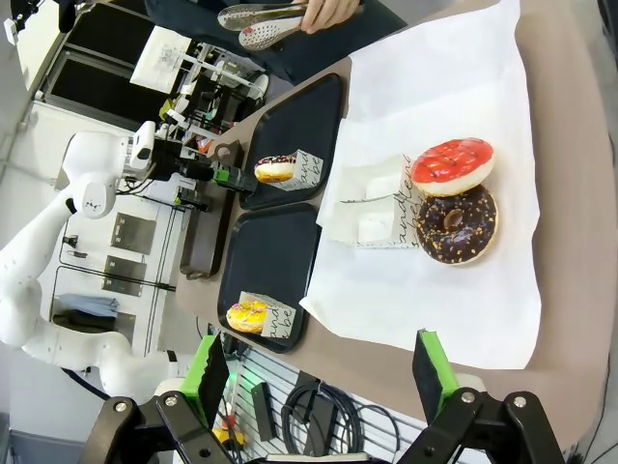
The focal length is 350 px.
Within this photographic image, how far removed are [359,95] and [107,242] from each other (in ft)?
12.61

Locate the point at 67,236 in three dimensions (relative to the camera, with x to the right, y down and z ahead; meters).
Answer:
(-2.702, -0.028, 3.244)

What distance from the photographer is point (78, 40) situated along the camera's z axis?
3.13 m

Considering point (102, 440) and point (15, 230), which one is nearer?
point (102, 440)

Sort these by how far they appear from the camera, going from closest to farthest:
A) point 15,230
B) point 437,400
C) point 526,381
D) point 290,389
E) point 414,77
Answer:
point 437,400 < point 526,381 < point 414,77 < point 290,389 < point 15,230

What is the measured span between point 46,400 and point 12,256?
3796mm

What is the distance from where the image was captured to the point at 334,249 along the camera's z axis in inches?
19.18

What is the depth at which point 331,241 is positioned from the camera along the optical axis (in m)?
0.49

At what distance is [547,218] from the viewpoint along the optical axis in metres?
0.29

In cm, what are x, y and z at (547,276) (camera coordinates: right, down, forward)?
(22.6, 3.6, 27.9)

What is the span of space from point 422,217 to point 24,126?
4.36 meters

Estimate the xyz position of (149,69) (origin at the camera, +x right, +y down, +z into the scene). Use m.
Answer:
(-1.337, -1.413, 2.465)

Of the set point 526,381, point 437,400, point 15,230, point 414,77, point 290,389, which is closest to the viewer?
point 437,400

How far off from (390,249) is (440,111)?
19.1 centimetres

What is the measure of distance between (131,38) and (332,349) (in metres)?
4.67

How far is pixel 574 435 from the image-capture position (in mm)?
212

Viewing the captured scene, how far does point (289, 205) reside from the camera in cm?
66.5

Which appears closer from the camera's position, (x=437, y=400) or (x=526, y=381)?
(x=437, y=400)

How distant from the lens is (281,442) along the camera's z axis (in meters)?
0.75

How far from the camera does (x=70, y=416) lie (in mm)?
3052

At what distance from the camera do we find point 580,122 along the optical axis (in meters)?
0.27

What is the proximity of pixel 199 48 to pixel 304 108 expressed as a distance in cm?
274.3

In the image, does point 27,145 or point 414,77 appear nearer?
point 414,77
